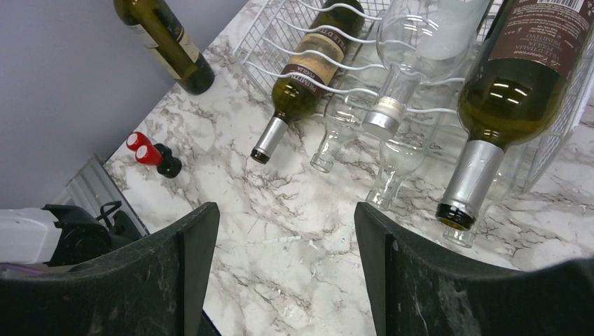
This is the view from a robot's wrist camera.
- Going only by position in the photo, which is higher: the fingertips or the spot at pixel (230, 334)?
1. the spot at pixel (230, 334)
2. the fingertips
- 2. the fingertips
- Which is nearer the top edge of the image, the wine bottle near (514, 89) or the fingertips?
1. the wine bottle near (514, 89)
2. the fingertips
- 1. the wine bottle near (514, 89)
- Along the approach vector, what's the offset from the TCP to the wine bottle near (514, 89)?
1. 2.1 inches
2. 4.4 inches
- 2. 4.4 inches
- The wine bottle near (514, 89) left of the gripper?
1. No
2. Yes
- 1. No
